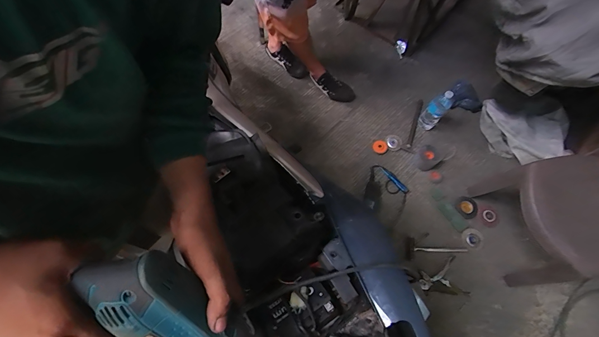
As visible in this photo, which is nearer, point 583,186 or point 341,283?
point 341,283

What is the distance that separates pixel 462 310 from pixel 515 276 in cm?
25.4

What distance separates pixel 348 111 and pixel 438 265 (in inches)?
31.76

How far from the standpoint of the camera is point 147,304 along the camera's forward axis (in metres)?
0.276

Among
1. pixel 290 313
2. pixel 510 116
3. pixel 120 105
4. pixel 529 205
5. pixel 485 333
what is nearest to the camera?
pixel 120 105

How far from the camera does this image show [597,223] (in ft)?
3.621

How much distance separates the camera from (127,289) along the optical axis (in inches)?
10.64

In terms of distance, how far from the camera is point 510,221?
1375 mm

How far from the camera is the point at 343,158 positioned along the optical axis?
1531 millimetres

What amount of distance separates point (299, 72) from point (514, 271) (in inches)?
52.28

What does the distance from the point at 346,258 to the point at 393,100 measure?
1.208m

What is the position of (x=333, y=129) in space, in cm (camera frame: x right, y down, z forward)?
(17.0, -19.5, 157.3)

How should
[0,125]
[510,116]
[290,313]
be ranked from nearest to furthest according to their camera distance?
[0,125]
[290,313]
[510,116]

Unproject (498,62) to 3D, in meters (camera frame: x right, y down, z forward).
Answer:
(0.765, -0.407, 1.222)

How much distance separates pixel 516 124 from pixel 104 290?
5.574ft

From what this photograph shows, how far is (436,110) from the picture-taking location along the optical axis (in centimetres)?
141.9

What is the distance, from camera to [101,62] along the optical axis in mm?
225

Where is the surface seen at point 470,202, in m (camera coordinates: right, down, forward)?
(0.764, 0.151, 1.420)

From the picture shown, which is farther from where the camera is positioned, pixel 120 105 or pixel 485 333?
pixel 485 333

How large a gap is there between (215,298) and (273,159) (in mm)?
396

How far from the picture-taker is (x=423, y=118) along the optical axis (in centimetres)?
152.3

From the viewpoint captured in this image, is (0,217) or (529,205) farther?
(529,205)

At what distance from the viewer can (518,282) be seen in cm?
127.2
